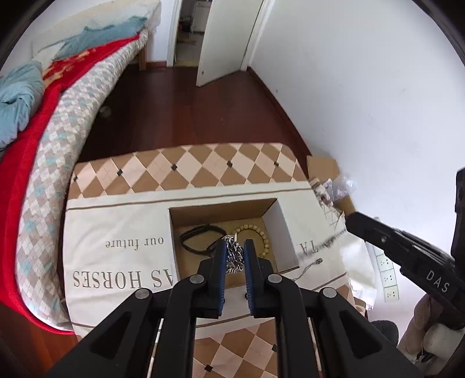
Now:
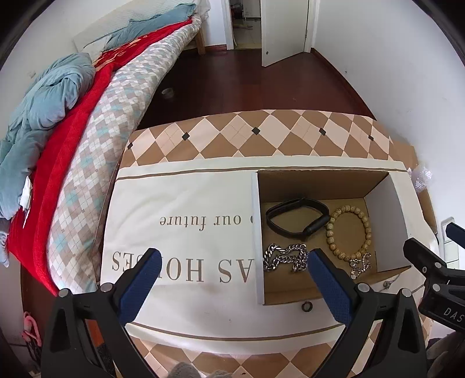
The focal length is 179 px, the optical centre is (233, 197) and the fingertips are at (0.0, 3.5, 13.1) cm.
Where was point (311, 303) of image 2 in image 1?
[224, 298]
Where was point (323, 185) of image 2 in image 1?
[222, 212]
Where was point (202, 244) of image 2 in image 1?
[138, 260]
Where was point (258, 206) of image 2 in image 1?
[171, 234]
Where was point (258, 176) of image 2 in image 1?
[170, 211]
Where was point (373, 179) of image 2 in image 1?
[264, 204]
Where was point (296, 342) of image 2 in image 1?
[219, 328]
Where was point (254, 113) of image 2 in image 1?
[174, 151]
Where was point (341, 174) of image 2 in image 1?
[232, 205]
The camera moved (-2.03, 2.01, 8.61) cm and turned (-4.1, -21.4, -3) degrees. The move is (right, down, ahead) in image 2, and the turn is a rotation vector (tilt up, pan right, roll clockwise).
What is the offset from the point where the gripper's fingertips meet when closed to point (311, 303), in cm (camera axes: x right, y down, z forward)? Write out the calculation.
Match in image 1: (224, 298)
Lens distortion: too large to triangulate
Depth ≈ 17.1 cm
Right of the camera ≈ 9.3 cm
Down from the camera ≈ 12.7 cm
Offset = (right, down, depth) - fingertips = (9.3, 12.7, 17.1) - (0.0, 3.5, 13.1) = (9.3, 9.2, 4.0) cm
Between the fingers? no
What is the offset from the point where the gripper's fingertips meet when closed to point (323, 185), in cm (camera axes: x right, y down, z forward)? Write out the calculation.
Match in image 1: (222, 212)
Lens distortion: too large to triangulate
Depth ≈ 19.1 cm
Right of the camera ≈ 10.6 cm
Down from the camera ≈ -1.3 cm
Offset = (right, down, depth) - fingertips = (10.6, -1.3, 19.1) - (0.0, 3.5, 13.1) = (10.6, -4.8, 6.0) cm
Between the fingers? no
